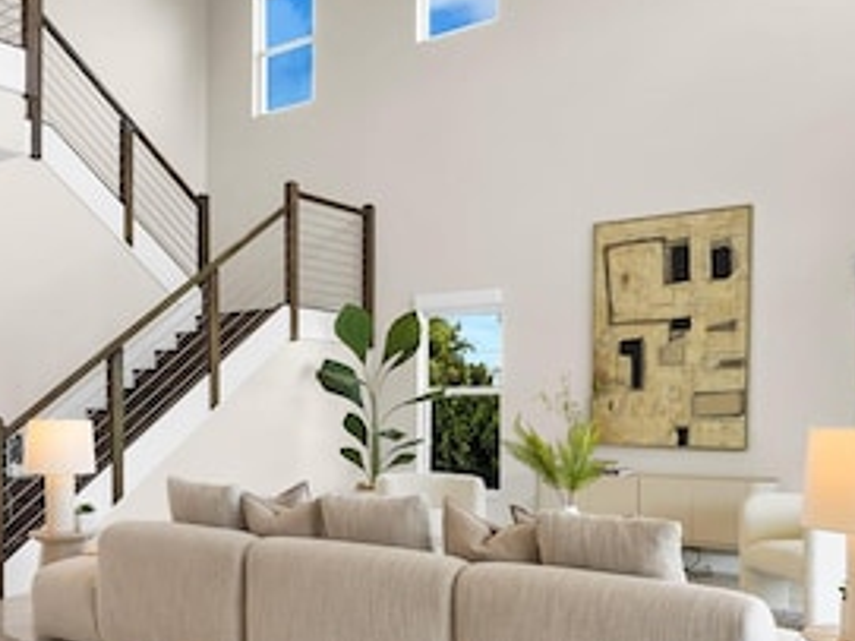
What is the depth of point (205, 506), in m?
4.49
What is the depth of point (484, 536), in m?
3.55
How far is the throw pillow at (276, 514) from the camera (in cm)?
418.2
